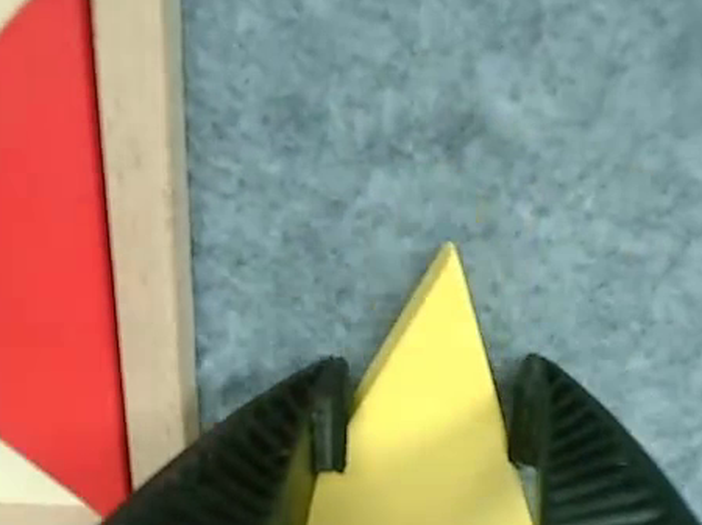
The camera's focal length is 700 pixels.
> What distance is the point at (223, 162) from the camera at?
113 millimeters
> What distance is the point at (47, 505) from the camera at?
135 millimeters
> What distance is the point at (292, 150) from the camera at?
111 millimeters
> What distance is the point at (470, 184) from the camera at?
110 millimeters
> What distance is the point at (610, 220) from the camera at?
110 millimeters
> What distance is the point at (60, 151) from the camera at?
104 millimeters
